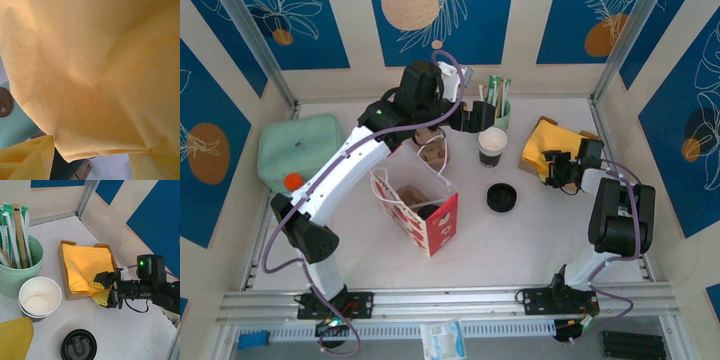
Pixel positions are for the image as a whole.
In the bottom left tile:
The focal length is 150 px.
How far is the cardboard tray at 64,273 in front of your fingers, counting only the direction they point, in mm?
About 359 millimeters
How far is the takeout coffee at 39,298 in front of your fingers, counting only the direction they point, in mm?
About 254 millimeters
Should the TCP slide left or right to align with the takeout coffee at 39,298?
Left
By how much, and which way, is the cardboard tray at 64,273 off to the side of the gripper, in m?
Left 0.133 meters
